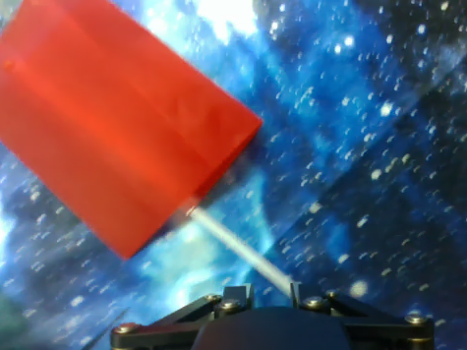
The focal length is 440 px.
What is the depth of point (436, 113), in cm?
29.0
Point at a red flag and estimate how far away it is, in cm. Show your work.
Position in the image: (127, 132)
Edge pixels: (3, 34), (201, 196)
Size in the image = sqrt((201 - 3)^2 + (196 - 34)^2) = 256 px
Actual size: about 15.8 cm
Depth = focal length * actual size / size in the image = 440 * 15.8 / 256 = 27.2 cm
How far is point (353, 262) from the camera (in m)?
0.283
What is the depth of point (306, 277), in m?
0.281
